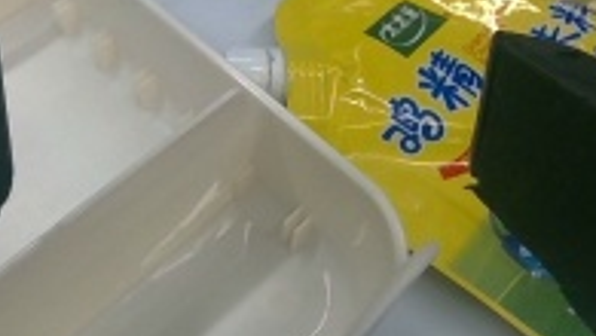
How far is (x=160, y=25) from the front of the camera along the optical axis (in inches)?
7.94

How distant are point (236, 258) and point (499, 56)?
12.8 centimetres

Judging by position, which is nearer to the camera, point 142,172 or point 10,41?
point 142,172

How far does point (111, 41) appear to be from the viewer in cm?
23.3

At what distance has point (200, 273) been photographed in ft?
0.688

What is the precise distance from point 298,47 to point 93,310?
0.117 m

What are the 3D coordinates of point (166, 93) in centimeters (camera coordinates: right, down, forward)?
(-4.5, -2.6, 22.4)

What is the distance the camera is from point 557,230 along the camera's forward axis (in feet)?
0.319

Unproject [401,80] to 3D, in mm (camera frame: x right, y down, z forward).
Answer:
(36, -31, 240)

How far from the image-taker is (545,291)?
0.204 metres

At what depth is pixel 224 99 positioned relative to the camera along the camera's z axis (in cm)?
17.5

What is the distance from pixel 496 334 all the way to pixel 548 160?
129 mm

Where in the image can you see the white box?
(16,200)

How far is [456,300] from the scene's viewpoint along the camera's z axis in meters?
0.218

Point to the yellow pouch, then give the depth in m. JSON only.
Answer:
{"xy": [423, 90], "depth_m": 0.239}

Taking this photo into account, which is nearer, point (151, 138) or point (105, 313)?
point (105, 313)

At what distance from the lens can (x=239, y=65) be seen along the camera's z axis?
0.740ft

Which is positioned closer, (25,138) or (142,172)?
(142,172)
